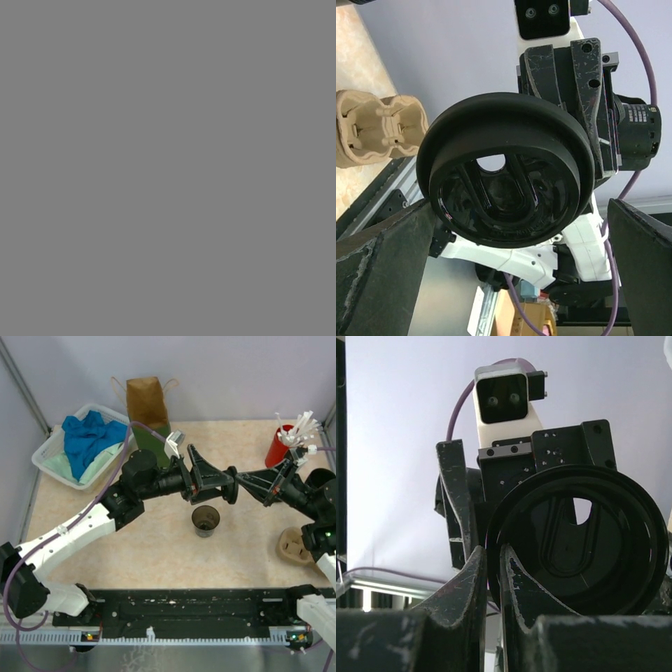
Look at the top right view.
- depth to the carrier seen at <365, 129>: 19in
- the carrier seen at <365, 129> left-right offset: left: 10in
